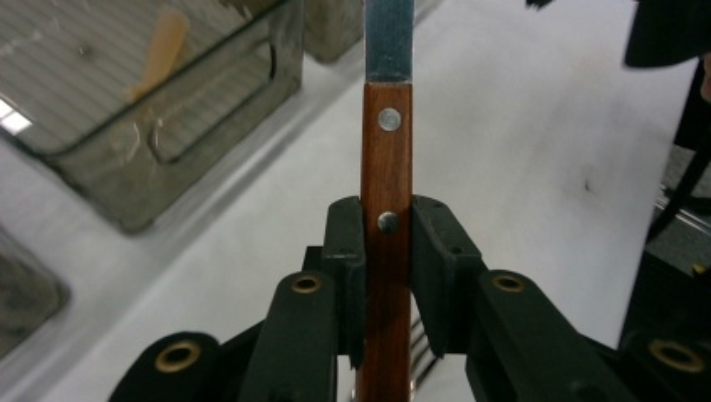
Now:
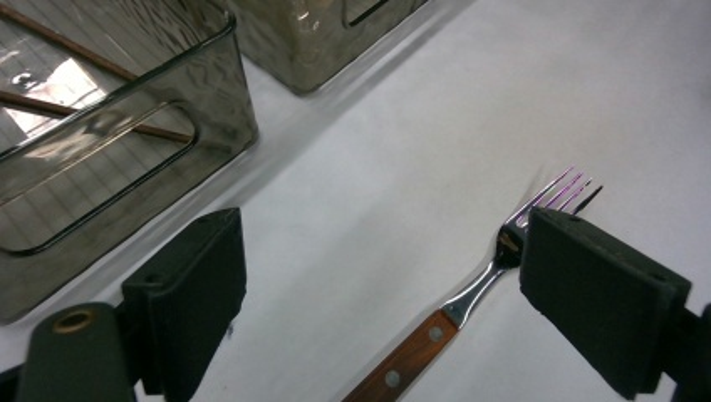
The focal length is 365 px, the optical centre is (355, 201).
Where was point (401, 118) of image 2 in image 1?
[250, 252]
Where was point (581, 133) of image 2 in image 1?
hidden
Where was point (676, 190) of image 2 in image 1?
hidden
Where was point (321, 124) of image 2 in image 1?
[152, 271]
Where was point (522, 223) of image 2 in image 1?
hidden
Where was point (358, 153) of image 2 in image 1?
[194, 306]
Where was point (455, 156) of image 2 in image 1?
hidden
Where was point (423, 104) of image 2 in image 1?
[276, 231]
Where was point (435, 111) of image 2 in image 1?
[289, 239]
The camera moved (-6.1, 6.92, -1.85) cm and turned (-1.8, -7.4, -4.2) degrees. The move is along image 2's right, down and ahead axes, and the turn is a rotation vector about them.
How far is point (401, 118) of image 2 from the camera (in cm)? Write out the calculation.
Same point in image 1: (250, 252)
Lens distortion: small
Corrected for the turn = (250, 252) rotated by (1.8, 7.4, 4.2) degrees = (297, 233)
Disparity in y = 233 - 118 = 115 px
Pixels from centre = 233 - 201 = 32 px
Depth = (focal length × move down - pixels from centre × move ahead) / disparity = (365 × 6.92 - 32 × (-1.85)) / 115 = (2525.8 - (-59.2)) / 115 = 2585 / 115 = 22.5 cm
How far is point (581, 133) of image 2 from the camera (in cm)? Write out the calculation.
Same point in image 1: hidden, so can't triangulate
Depth by eye ≈ 22.5 cm
